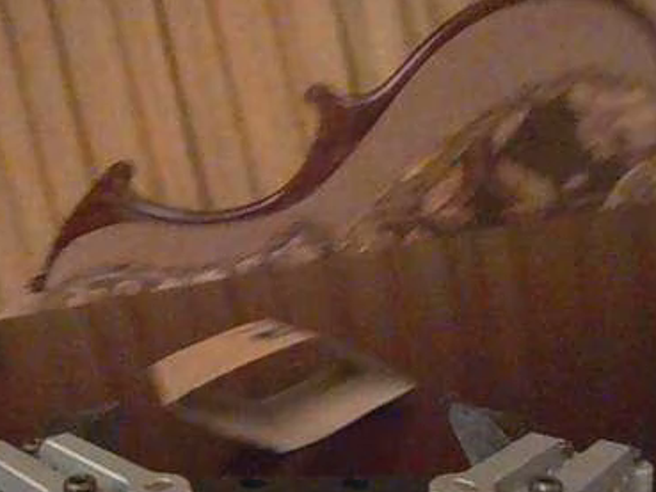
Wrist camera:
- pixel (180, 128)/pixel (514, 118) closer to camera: Pixel (514, 118)
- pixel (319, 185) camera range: 1.77m
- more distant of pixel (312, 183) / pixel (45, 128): Pixel (45, 128)
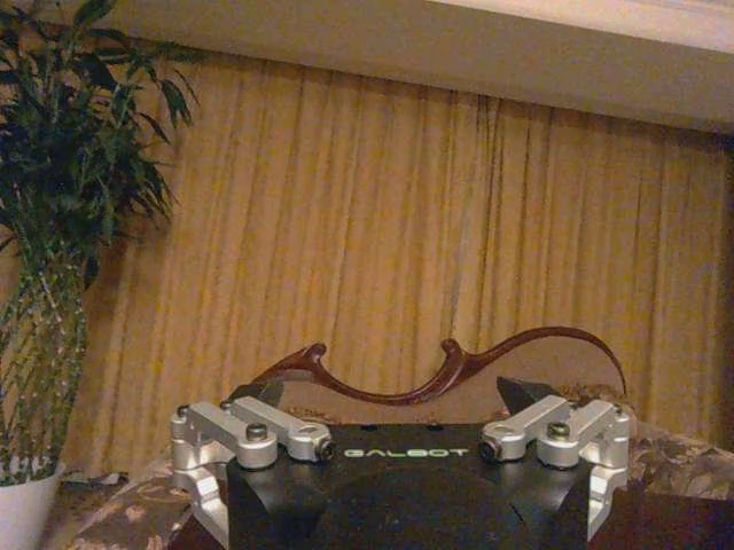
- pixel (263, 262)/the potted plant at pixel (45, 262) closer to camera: The potted plant at pixel (45, 262)
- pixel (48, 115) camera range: 1.55m
